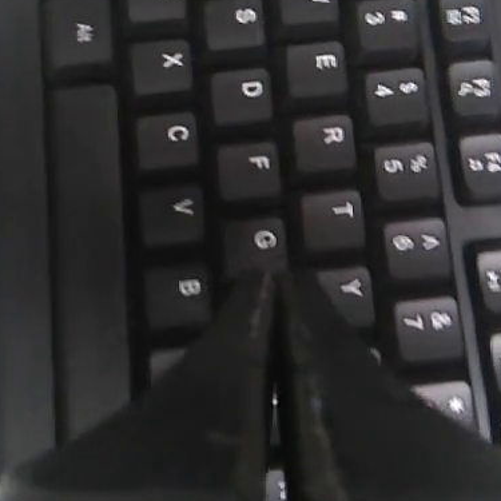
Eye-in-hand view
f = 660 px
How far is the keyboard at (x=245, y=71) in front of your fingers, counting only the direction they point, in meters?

0.06 m

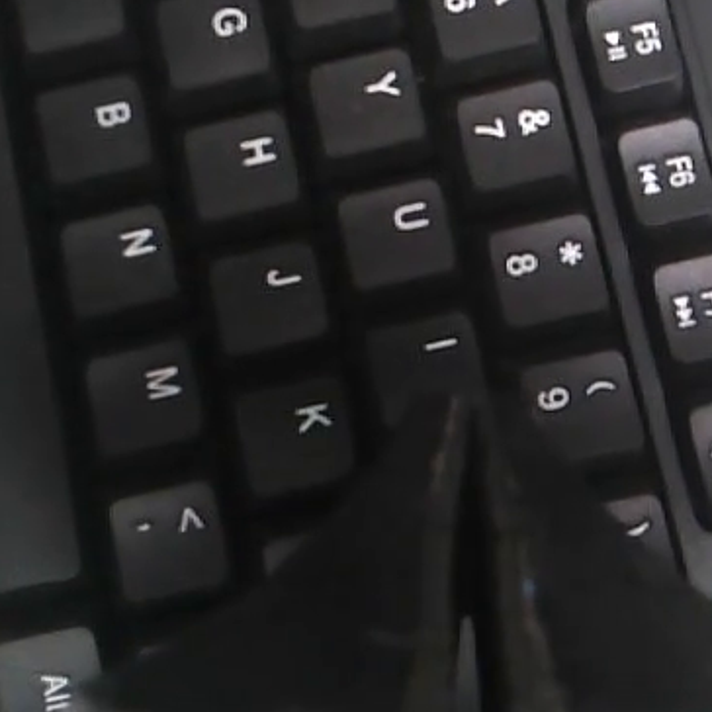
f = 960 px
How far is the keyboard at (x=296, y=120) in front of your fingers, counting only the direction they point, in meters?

0.04 m

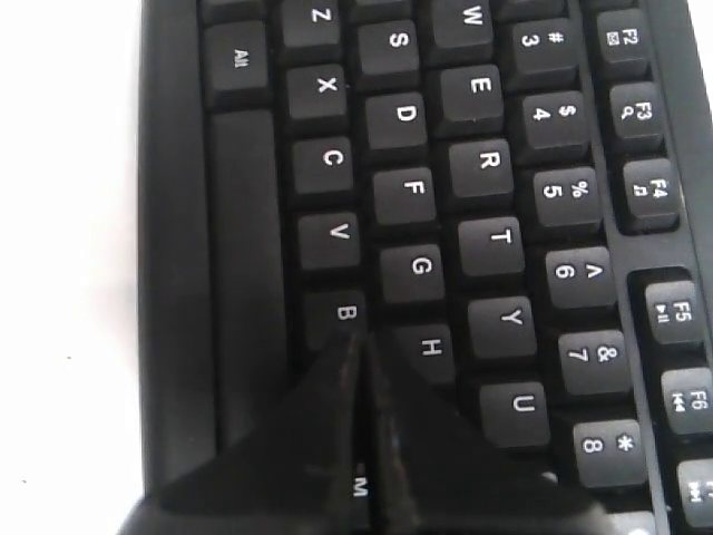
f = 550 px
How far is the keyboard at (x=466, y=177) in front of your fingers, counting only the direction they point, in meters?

0.03 m

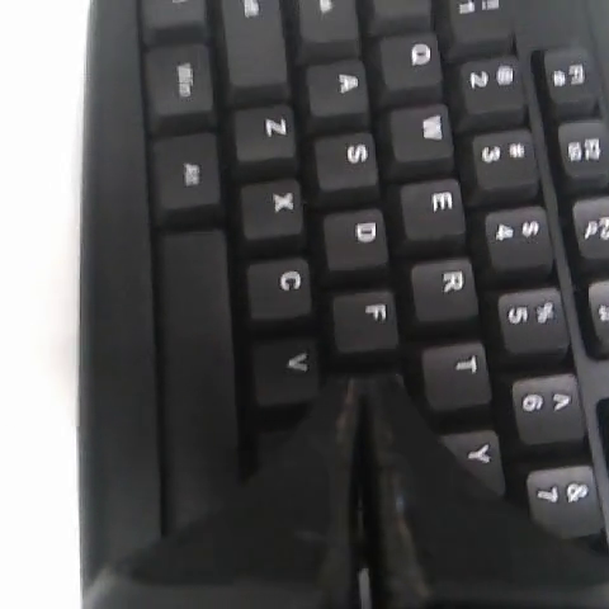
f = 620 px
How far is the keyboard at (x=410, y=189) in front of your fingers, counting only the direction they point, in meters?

0.05 m

